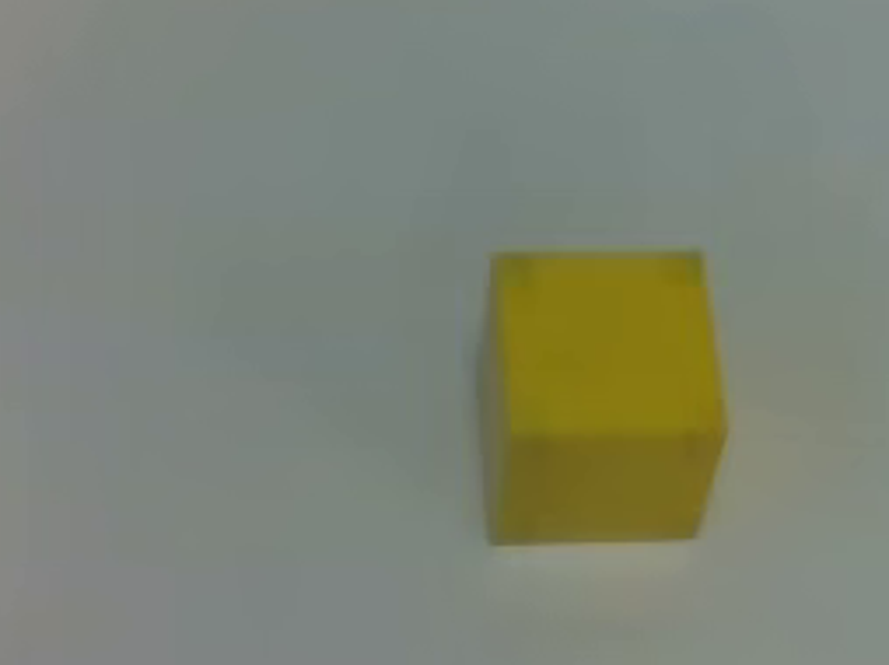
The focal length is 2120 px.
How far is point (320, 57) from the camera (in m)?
0.460
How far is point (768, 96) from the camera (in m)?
0.466
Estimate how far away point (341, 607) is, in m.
0.385
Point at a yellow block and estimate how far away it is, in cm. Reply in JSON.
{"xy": [603, 383], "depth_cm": 36.7}
